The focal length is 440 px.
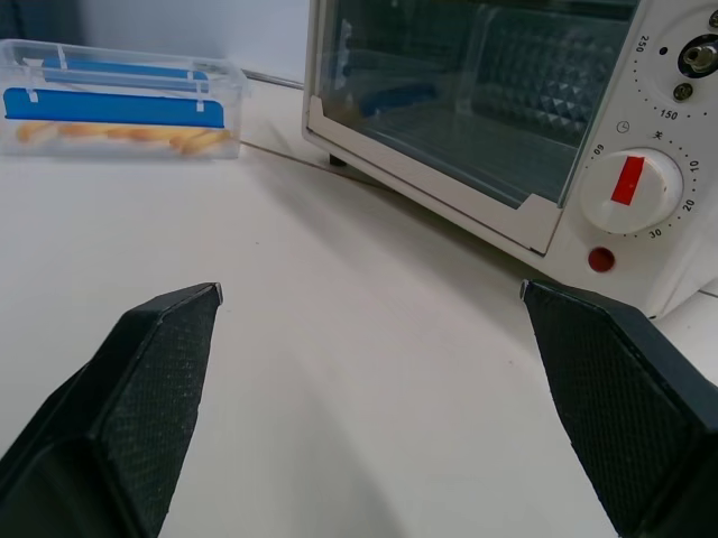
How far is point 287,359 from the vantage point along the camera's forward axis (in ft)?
0.63

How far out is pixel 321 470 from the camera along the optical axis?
5.80 inches

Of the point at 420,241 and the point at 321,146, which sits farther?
the point at 321,146

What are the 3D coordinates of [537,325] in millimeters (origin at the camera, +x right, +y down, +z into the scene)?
(40, 13, 96)

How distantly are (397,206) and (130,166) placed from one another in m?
0.23

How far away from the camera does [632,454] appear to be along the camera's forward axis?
65 millimetres

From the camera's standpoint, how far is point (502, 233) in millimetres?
273

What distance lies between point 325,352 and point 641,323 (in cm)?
14.3

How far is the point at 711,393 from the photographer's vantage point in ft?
0.19

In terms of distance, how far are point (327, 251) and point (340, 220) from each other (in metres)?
0.05

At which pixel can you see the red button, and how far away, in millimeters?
[603, 258], 220 millimeters

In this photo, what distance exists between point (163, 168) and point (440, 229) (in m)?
0.24

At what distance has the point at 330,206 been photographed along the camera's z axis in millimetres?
340

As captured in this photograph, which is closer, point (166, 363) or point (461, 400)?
point (166, 363)

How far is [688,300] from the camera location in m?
0.26

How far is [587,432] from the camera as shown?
7.5 cm

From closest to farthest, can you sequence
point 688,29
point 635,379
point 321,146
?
point 635,379
point 688,29
point 321,146

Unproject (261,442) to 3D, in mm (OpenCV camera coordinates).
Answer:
(-32, 62, 155)
